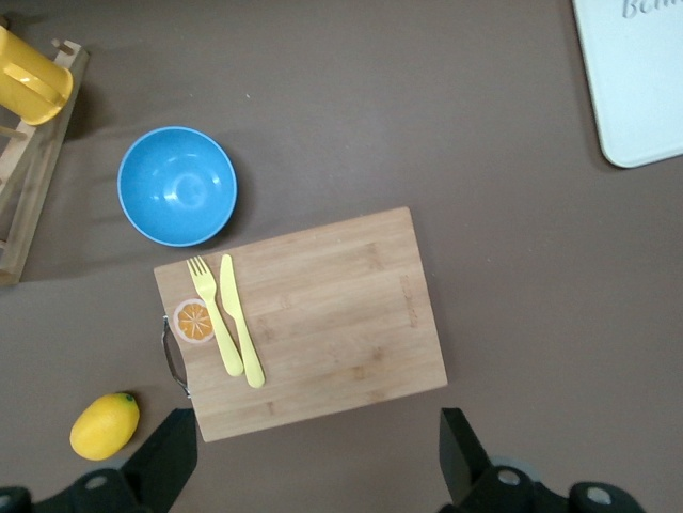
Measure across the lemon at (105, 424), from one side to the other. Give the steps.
True span: about 6.4 cm
Edges: (88, 407), (125, 444)
Apparent span = sqrt((125 - 88)^2 + (444 - 407)^2) = 52 px
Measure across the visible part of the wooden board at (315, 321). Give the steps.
True span: about 32.2 cm
Edges: (181, 353), (428, 296)
Apparent span = sqrt((428 - 181)^2 + (353 - 296)^2) = 253 px
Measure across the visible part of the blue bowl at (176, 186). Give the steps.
True span: about 13.6 cm
Edges: (170, 246), (184, 127)
Apparent span = sqrt((184 - 170)^2 + (246 - 127)^2) = 120 px
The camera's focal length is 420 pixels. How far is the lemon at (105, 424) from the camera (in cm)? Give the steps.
Depth = focal length * true span / apparent span = 420 * 6.4 / 52 = 51.7 cm
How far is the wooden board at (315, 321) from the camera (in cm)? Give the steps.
Depth = focal length * true span / apparent span = 420 * 32.2 / 253 = 53.5 cm
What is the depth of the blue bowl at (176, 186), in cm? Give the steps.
Depth = focal length * true span / apparent span = 420 * 13.6 / 120 = 47.6 cm
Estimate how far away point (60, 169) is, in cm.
51.4
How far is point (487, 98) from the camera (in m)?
0.516
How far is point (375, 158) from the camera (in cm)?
52.0
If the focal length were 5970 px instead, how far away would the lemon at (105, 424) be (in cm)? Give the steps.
Depth = focal length * true span / apparent span = 5970 * 6.4 / 52 = 734.8 cm
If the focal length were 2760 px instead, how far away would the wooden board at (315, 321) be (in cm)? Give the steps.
Depth = focal length * true span / apparent span = 2760 * 32.2 / 253 = 351.3 cm
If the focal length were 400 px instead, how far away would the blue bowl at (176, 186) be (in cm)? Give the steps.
Depth = focal length * true span / apparent span = 400 * 13.6 / 120 = 45.3 cm
